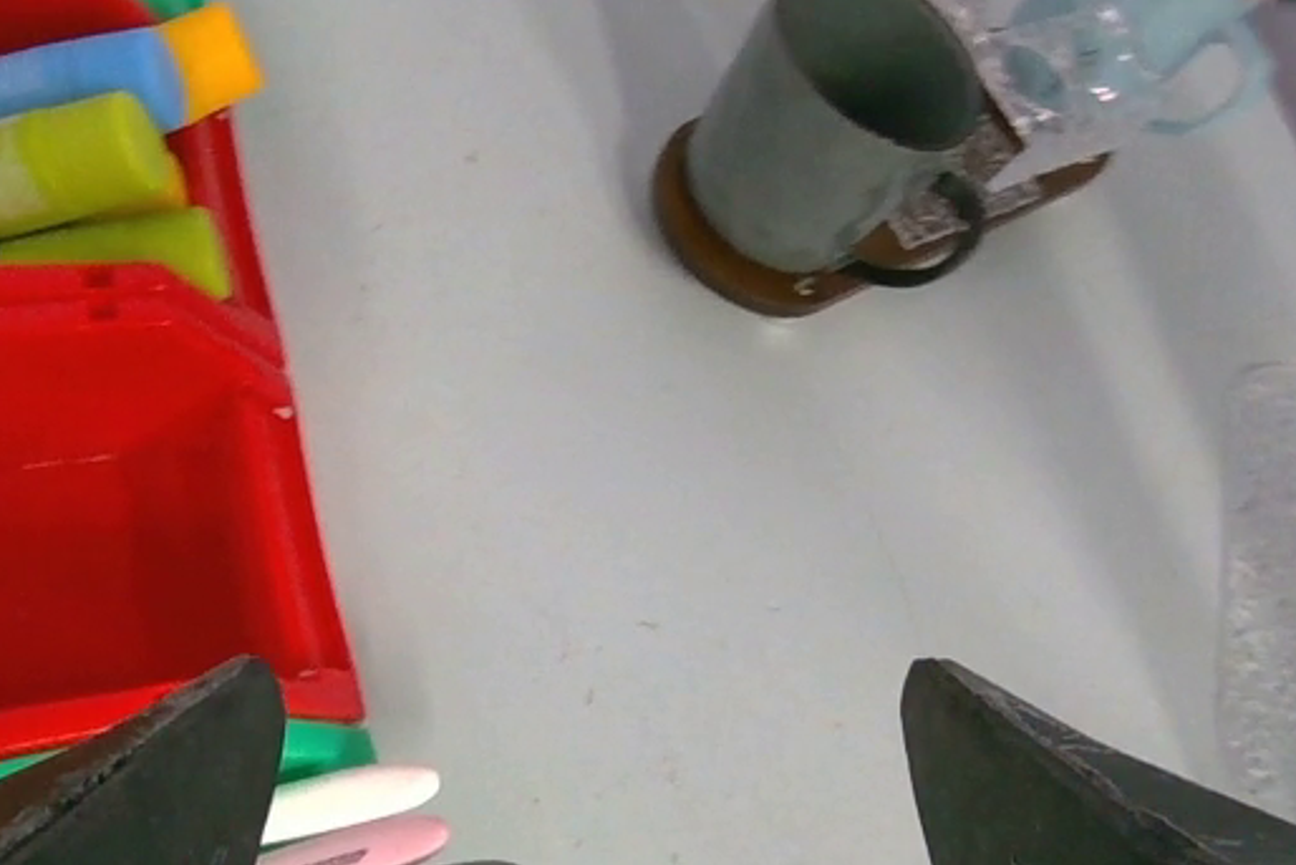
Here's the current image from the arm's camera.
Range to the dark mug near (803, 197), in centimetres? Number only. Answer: 41.1
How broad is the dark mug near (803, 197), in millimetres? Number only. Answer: 110
